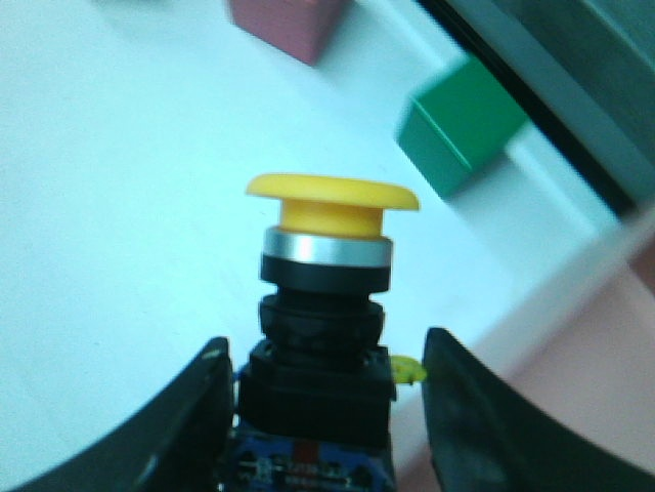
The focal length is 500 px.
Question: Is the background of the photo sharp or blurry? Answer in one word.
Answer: Blurry

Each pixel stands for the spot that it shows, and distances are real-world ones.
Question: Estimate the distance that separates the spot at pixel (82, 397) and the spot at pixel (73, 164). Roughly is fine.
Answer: About 128 mm

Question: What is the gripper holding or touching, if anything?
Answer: A black device with a yellow button

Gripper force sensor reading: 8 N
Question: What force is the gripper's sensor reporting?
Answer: The gripper's force sensor is reporting 8 N.

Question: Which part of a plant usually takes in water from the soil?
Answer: The roots usually take in water from the soil.

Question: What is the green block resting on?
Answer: The green block is resting on a pale, whitish surface.

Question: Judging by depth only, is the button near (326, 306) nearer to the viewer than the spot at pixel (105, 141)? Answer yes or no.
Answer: Yes

